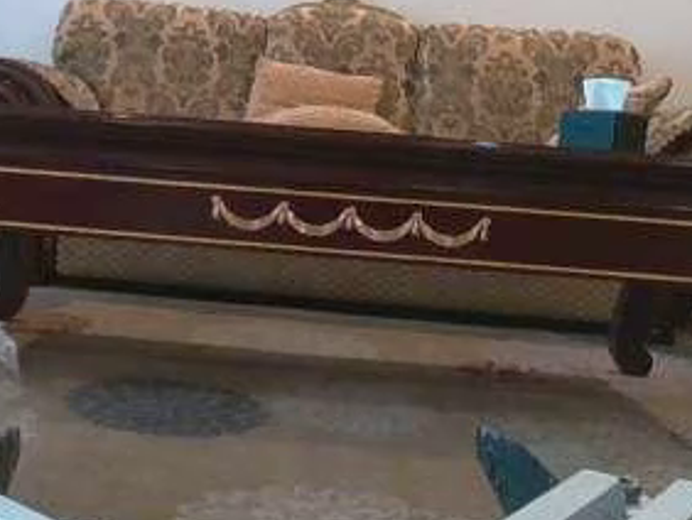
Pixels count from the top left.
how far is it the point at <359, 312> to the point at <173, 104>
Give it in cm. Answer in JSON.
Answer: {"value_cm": 104}
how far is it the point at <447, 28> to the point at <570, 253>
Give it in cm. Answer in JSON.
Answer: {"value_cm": 199}
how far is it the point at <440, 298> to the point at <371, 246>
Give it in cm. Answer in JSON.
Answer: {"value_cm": 128}
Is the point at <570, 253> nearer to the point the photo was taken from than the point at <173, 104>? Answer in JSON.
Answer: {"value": true}
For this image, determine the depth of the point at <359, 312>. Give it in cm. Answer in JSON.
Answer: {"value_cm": 290}
